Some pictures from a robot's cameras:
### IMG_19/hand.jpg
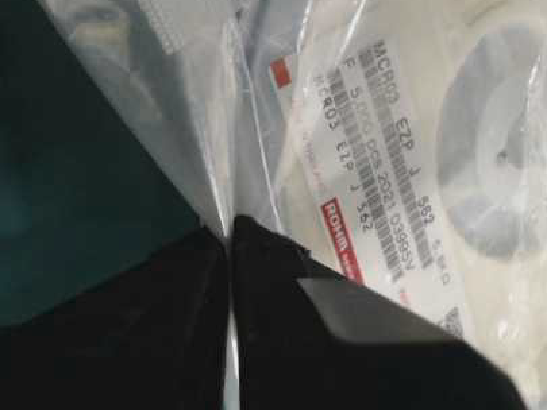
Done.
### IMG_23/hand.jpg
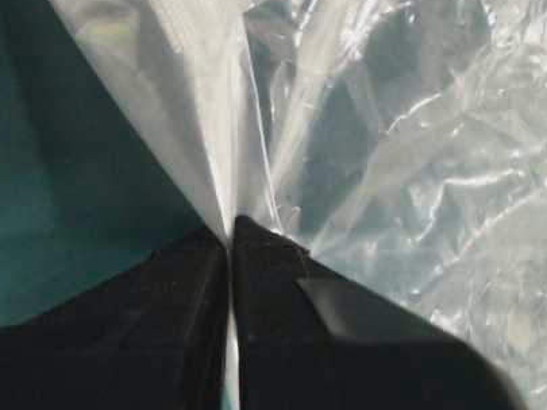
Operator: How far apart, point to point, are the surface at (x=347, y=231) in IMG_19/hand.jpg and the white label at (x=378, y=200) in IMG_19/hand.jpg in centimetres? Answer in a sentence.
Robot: I get 1 centimetre.
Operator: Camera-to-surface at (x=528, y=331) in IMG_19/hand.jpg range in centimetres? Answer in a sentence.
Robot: It's 23 centimetres away.
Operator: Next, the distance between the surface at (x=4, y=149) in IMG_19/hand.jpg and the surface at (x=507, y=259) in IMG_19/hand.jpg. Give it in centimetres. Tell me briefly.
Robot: ~13 centimetres
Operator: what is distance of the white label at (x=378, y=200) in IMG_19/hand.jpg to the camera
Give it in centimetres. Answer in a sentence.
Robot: It's roughly 19 centimetres from the lens.
